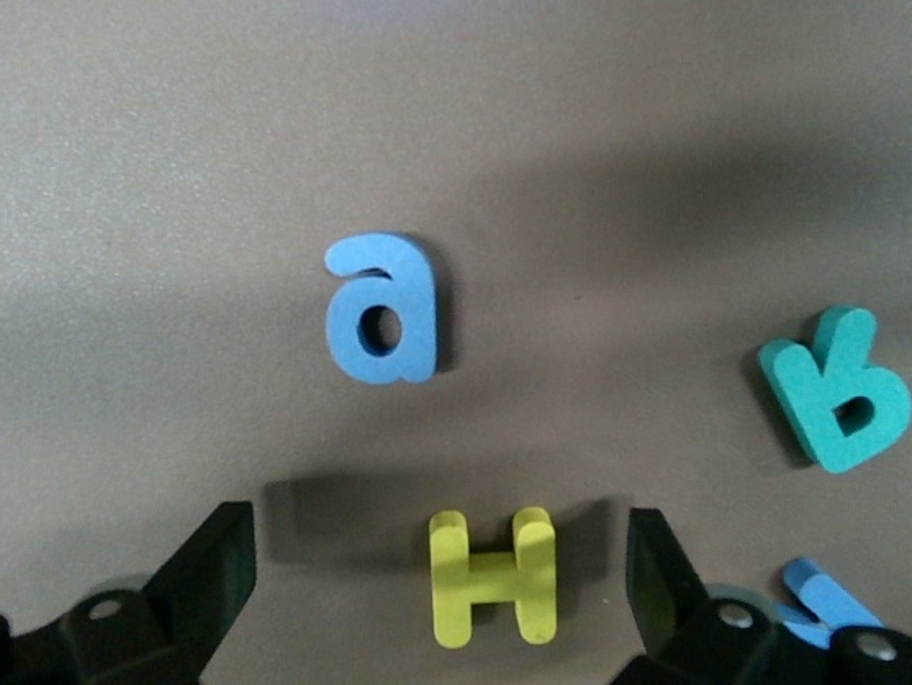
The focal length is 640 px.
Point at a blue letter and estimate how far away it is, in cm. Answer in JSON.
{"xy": [395, 271], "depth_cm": 13.6}
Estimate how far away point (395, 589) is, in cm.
15.5
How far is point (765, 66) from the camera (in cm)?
13.9
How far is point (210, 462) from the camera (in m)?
0.15
